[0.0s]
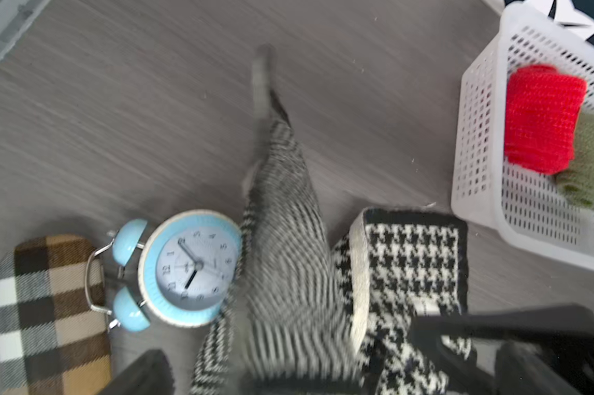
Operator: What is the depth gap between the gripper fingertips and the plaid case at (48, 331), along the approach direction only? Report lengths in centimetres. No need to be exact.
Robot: ~10 cm
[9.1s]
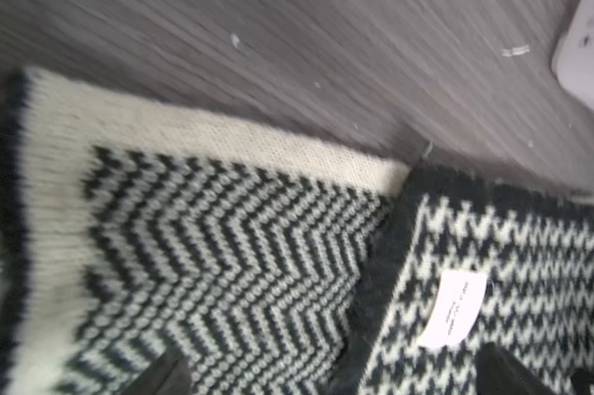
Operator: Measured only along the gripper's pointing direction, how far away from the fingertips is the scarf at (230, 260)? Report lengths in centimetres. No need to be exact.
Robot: ~5 cm
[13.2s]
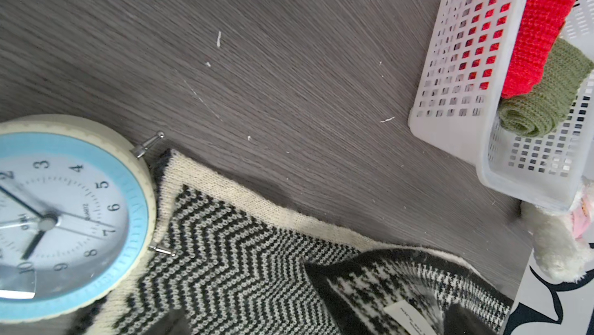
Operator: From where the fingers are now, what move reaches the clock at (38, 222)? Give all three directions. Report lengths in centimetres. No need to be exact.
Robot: Left: 12 cm, then up: 2 cm, then forward: 3 cm
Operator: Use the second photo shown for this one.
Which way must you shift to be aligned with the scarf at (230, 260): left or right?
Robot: Left
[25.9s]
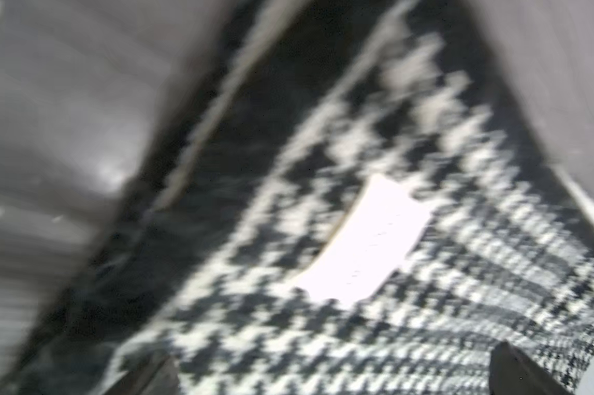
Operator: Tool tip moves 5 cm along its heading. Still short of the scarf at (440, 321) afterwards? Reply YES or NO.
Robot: YES
